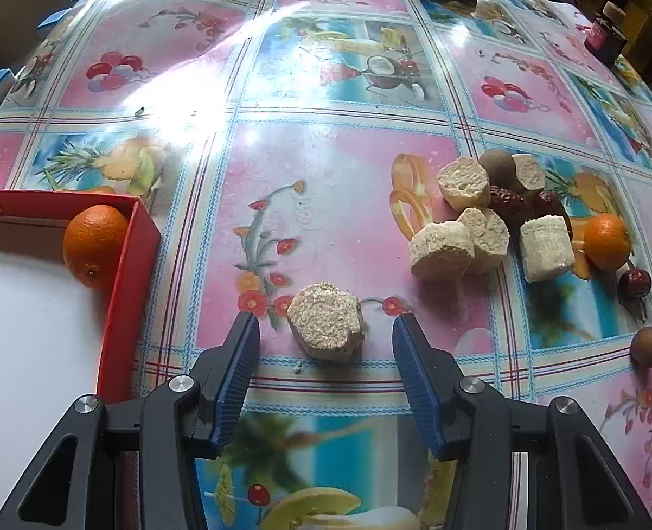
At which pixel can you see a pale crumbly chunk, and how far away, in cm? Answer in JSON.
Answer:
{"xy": [325, 331], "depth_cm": 11.4}

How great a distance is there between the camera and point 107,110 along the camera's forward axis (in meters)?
0.174

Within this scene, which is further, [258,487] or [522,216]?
[522,216]

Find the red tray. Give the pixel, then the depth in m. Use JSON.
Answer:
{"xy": [133, 268], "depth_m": 0.115}

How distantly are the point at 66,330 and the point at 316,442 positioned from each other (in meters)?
0.118

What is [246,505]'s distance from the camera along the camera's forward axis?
4.01 inches

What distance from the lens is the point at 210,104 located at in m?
0.178

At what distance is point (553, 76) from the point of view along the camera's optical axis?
0.229m

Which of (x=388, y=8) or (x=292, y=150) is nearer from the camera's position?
(x=292, y=150)

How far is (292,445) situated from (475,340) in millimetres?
87

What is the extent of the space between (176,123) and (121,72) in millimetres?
84

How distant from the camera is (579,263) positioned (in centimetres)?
15.2

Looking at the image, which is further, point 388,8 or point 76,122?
point 388,8

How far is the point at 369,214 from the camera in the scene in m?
0.154

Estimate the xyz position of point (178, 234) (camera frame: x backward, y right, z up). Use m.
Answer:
(-0.145, -0.069, 0.013)

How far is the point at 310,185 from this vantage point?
0.158 metres

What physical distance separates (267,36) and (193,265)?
7.49 inches

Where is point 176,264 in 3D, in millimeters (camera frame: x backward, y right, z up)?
(-139, -67, 0)

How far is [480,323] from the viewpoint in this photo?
136mm
